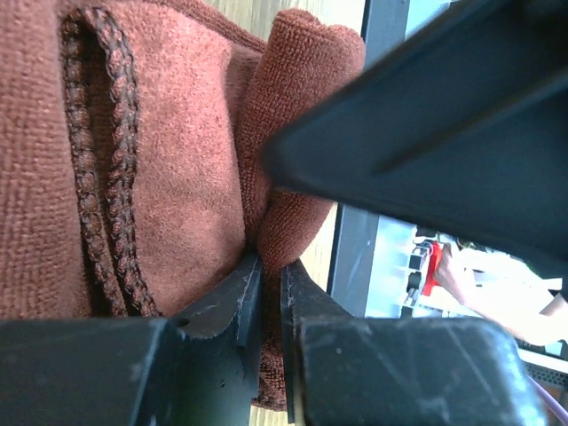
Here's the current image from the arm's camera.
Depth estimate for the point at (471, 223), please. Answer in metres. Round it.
About 0.08 m
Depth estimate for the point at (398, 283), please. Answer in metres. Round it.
About 0.67 m
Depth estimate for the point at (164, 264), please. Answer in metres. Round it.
About 0.10 m
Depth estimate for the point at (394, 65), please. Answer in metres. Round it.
About 0.08 m
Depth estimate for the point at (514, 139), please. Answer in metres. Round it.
About 0.08 m
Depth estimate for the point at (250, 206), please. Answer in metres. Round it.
About 0.12 m
